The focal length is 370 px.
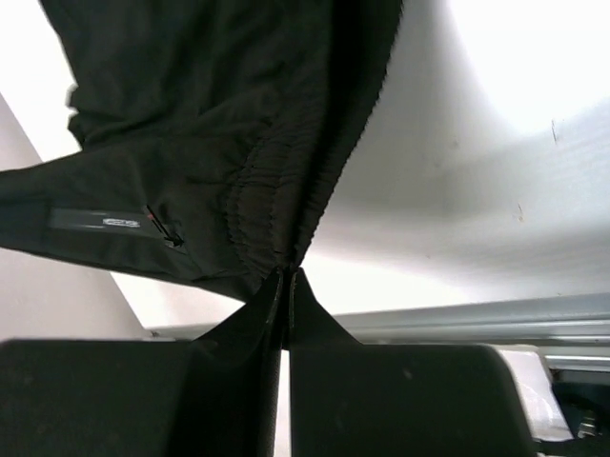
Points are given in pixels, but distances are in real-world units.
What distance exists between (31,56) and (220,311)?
1.411 ft

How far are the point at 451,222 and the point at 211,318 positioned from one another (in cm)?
40.7

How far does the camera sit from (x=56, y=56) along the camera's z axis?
456 millimetres

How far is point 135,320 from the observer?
861 mm

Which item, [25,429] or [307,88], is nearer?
[25,429]

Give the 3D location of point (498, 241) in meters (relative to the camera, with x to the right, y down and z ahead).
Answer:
(0.117, 0.004, 0.224)

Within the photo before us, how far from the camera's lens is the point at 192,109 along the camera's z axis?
0.32 meters

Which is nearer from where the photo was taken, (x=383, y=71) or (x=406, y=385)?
(x=406, y=385)

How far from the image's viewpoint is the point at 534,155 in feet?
0.63

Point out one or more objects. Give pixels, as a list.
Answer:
- ribbed waistband (286, 190)

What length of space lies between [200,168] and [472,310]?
227 mm

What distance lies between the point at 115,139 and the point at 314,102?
0.841ft

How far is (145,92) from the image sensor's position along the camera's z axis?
1.129ft

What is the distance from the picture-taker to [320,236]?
0.32 metres

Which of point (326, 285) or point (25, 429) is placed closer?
point (25, 429)

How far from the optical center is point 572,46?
165 millimetres

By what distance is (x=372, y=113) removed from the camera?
0.786 feet

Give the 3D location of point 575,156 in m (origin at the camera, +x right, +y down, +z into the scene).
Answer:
(0.133, -0.038, 0.182)
